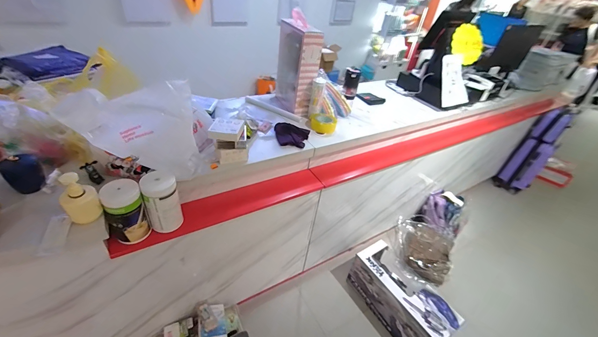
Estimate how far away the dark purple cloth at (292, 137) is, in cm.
120.9
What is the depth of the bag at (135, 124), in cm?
76.4
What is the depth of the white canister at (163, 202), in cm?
83.0
